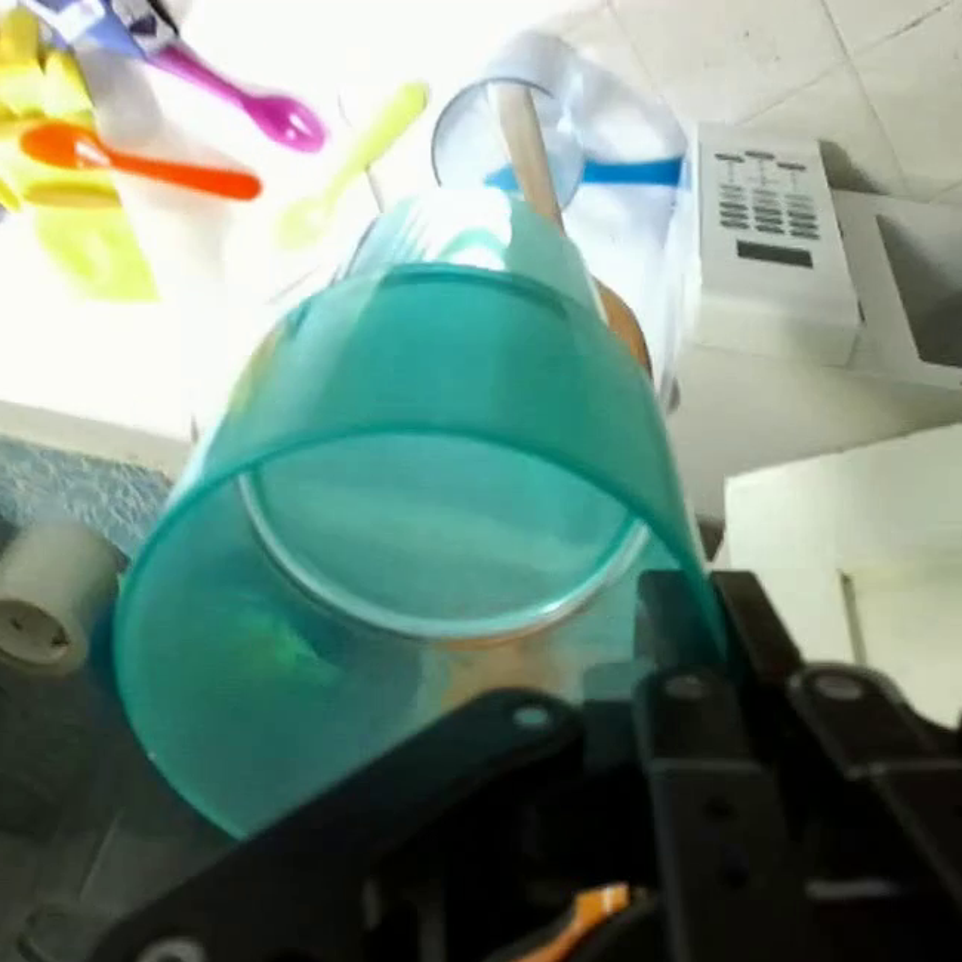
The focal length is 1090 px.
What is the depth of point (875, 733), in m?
0.12
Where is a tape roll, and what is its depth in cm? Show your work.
Position in the image: (37, 604)
Endpoints: (9, 667), (72, 524)
Apparent size = √((72 − 9)² + (667 − 524)²) = 156 px
True size ≈ 7.3 cm
Depth = focal length × true size ÷ apparent size = 1090 × 7.3 ÷ 156 = 51.0 cm
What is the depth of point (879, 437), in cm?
54.6
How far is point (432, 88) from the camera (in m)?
0.72
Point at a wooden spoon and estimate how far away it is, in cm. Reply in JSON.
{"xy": [518, 116], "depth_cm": 63.4}
